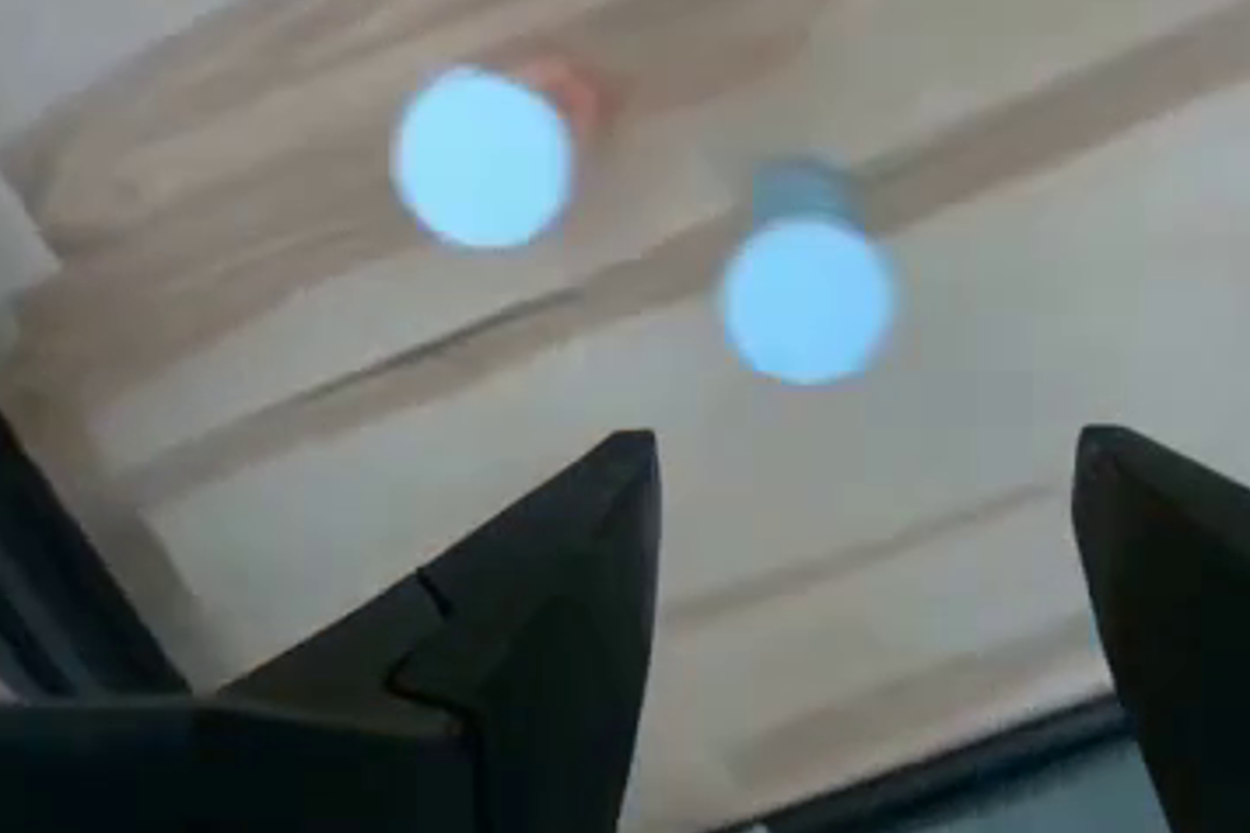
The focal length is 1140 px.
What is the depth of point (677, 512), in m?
0.254
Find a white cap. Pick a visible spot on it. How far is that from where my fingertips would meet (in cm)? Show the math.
Where the fingertips would meet: at (869, 482), depth ≈ 11.0 cm
White cap: at (484, 138), depth ≈ 16.7 cm
Ahead = object depth − fingertip depth = 16.7 − 11.0 = 5.7 cm
Right of the fingertips ≈ -5.1 cm
Down from the fingertips ≈ -4.1 cm
Distance = √(ahead² + right² + down²) = √(5.7² + (-5.1)² + (-4.1)²) = 8.7 cm
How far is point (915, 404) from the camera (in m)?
0.247
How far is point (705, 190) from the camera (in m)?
0.233
